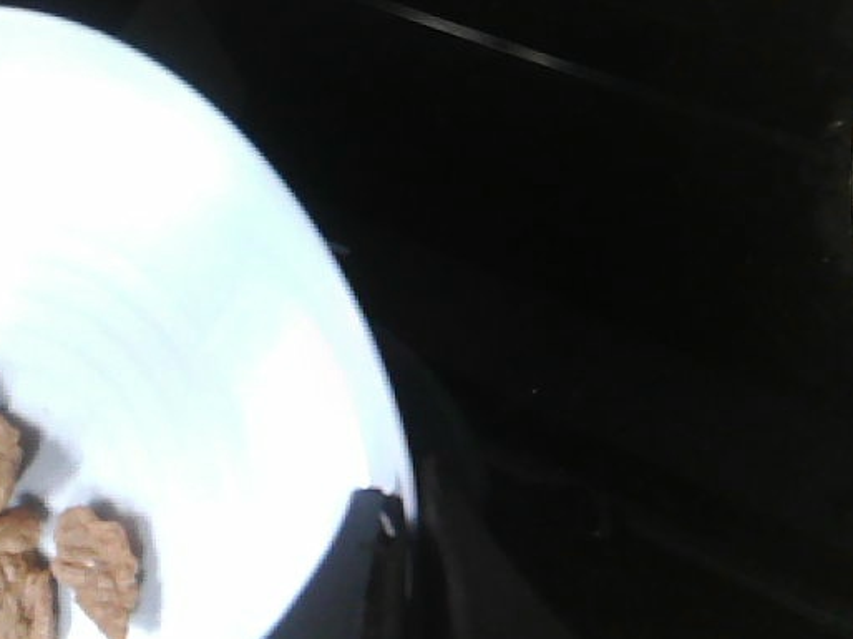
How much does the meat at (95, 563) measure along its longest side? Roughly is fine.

Lengthwise, the meat at (95, 563) comes in at around 2 centimetres.

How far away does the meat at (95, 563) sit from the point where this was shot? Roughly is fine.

The camera is separated from the meat at (95, 563) by 14 centimetres.

